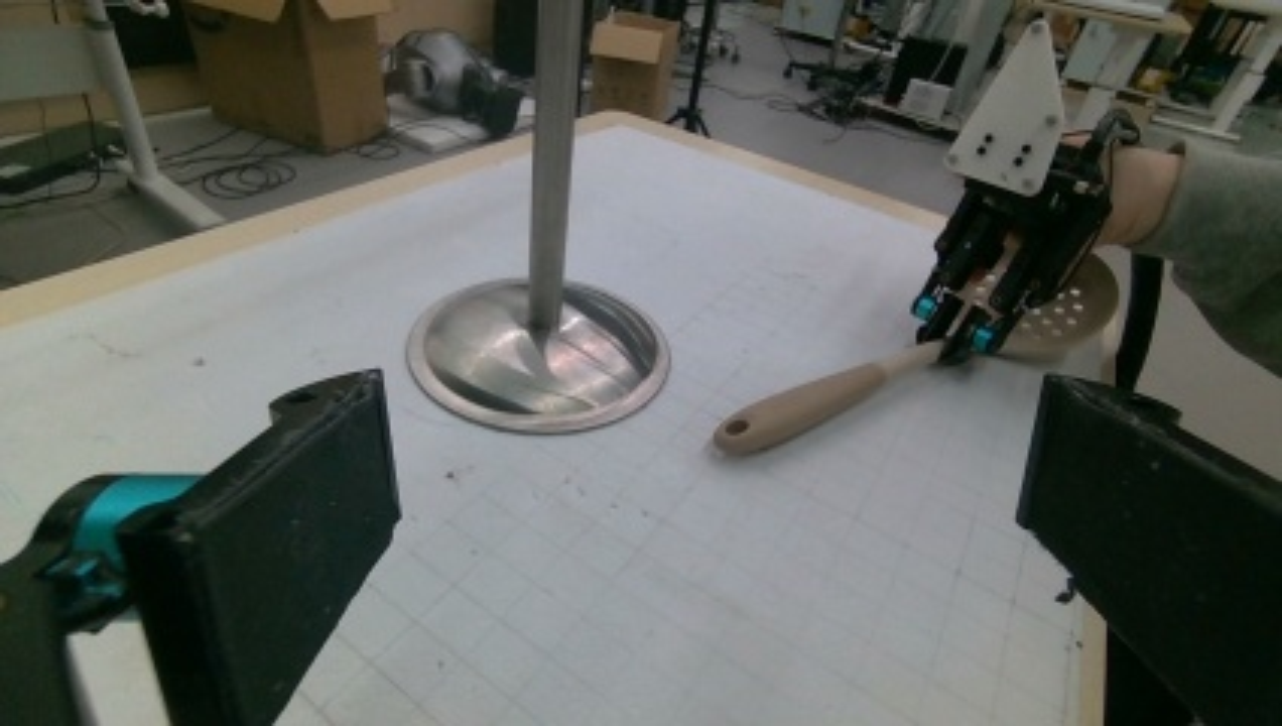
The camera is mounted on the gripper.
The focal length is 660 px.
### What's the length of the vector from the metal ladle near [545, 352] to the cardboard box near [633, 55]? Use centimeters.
245.2 cm

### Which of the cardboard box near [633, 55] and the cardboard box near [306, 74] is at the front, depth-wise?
The cardboard box near [306, 74]

